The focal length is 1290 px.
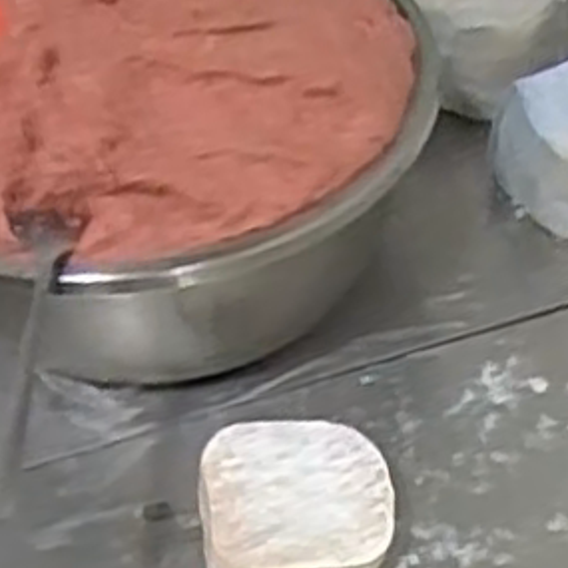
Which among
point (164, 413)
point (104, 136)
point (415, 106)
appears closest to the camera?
point (104, 136)

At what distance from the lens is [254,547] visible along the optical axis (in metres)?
0.55

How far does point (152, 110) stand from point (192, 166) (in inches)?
1.13

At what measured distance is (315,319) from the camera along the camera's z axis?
0.66 m

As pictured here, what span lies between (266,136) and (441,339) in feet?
0.54

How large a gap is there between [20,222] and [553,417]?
26.7 cm

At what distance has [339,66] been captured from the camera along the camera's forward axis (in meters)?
0.58

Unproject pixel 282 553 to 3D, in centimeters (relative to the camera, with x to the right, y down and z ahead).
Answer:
(-0.1, 11.4, 54.5)

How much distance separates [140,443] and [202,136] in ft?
0.56

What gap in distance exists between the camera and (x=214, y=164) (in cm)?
55.5

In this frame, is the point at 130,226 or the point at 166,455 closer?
the point at 130,226

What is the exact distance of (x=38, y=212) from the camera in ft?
1.82

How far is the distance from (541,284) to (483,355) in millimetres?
65

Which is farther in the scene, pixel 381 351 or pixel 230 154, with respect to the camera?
pixel 381 351

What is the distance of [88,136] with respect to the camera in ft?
1.77

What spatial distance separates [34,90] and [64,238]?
6.2 cm

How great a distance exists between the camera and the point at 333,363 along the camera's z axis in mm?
660

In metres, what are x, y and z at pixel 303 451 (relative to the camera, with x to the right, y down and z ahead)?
(0.009, 0.076, 0.582)

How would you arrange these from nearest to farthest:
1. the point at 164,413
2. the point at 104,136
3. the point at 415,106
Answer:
the point at 104,136 < the point at 415,106 < the point at 164,413

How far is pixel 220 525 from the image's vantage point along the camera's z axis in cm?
55.9

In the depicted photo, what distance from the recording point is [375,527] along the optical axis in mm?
555

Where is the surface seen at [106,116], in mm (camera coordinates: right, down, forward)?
(-72, -68, 543)

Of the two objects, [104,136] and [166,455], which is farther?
[166,455]
